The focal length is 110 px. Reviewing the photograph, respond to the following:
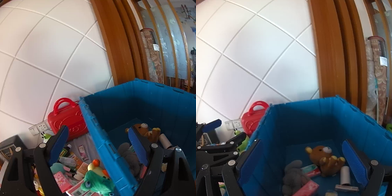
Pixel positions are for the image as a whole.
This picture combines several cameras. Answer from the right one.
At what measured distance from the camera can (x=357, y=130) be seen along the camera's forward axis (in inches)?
14.33

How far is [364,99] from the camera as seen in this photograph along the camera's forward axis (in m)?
0.882

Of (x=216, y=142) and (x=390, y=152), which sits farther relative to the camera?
(x=216, y=142)

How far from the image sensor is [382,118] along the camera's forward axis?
93.1 cm

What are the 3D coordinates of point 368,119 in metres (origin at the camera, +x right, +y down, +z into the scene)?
(0.255, 0.066, 0.302)

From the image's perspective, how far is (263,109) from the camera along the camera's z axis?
0.761 m

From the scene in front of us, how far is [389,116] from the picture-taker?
0.996m

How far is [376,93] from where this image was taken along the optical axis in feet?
2.859

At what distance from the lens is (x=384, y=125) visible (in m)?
0.987

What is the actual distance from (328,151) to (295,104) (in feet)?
1.050

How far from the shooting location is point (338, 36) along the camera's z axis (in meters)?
0.697

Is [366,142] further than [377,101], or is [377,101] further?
[377,101]

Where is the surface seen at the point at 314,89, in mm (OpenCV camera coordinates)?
(177, -71, 919)

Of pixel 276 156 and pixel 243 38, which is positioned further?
pixel 243 38

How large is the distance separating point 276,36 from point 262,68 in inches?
10.93

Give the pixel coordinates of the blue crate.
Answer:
(366, 126)

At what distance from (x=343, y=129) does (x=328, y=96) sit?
0.387 m

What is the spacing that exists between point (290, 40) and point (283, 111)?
1.861 feet
